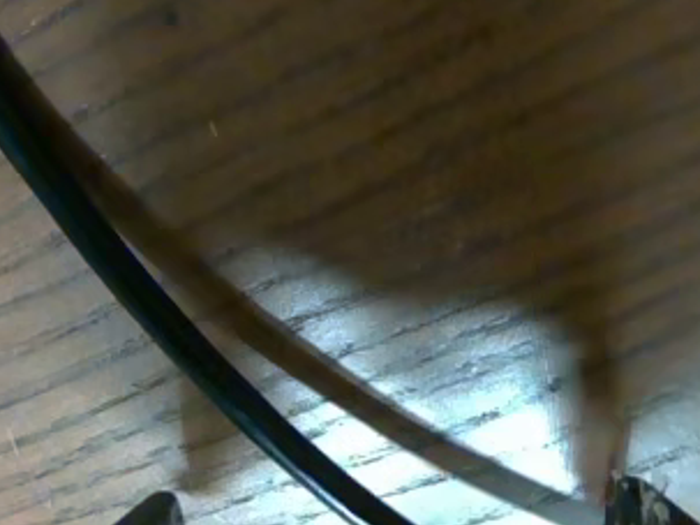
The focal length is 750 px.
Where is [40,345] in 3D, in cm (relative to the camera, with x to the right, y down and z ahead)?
(-3.9, 1.1, 9.6)

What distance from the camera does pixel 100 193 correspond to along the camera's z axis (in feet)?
0.284

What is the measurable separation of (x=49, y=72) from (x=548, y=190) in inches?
2.16

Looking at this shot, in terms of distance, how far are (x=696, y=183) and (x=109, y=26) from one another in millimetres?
64

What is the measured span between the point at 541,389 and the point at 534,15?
44 millimetres

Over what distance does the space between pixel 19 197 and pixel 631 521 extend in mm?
80

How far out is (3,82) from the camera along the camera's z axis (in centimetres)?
8.2

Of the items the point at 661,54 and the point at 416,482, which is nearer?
the point at 661,54

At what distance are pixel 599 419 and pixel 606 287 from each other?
18 millimetres

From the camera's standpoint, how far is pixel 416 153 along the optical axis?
8.1 centimetres

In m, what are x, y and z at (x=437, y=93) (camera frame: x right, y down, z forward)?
(0.009, -0.017, 0.078)

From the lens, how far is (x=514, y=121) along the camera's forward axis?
7.9cm

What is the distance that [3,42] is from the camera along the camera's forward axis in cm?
8.1

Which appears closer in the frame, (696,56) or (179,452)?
(696,56)

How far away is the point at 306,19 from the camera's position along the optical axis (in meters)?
0.077

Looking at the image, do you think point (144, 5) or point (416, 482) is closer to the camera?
point (144, 5)

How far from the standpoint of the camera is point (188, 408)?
9.8cm

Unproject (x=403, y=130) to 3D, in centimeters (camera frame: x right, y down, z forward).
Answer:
(0.6, -1.4, 8.0)

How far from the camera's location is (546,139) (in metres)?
0.079

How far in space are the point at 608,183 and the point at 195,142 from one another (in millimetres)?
45

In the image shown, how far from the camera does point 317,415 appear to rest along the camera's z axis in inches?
3.80
